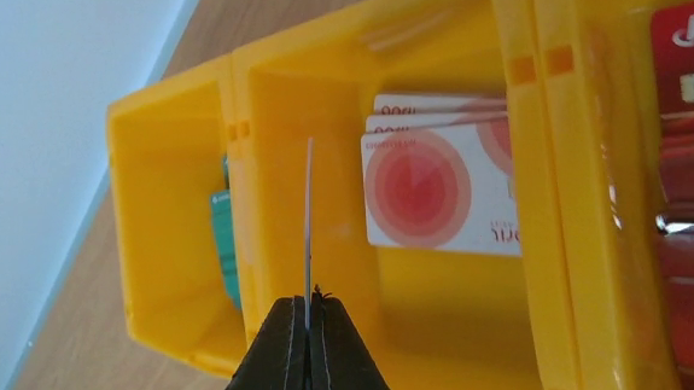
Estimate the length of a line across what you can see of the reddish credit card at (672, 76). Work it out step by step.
Real span ≈ 3.5 cm
Endpoints: (672, 7), (672, 116)
Apparent span = 116 - 7 = 109 px
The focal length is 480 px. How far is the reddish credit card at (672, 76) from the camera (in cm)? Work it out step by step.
Distance = focal length * real span / apparent span = 480 * 3.5 / 109 = 15.4 cm
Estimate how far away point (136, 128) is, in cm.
27.8
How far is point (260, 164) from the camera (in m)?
0.196
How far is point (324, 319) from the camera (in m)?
0.079
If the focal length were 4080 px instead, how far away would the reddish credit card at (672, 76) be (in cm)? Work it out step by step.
Distance = focal length * real span / apparent span = 4080 * 3.5 / 109 = 131.0 cm
